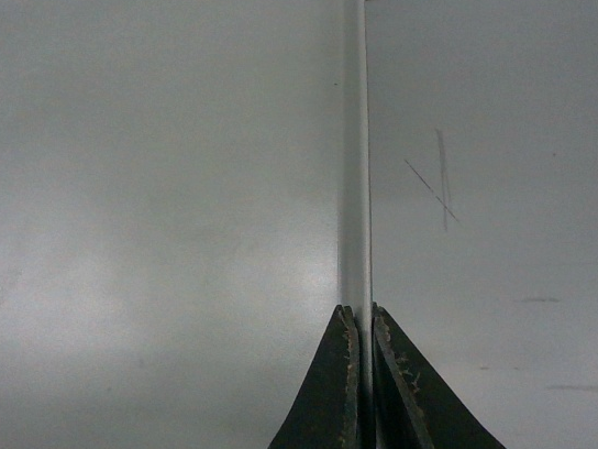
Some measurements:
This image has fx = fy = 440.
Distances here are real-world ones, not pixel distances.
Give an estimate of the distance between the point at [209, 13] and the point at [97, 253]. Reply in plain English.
Somewhere around 3.7 inches.
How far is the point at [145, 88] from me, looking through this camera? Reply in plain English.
I'd say 6.1 inches.
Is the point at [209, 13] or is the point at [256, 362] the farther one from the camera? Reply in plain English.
That would be the point at [209, 13].
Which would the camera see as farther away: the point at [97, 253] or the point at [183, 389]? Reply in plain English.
The point at [97, 253] is the more distant one.
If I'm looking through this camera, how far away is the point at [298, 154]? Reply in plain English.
About 5.1 inches from the camera.
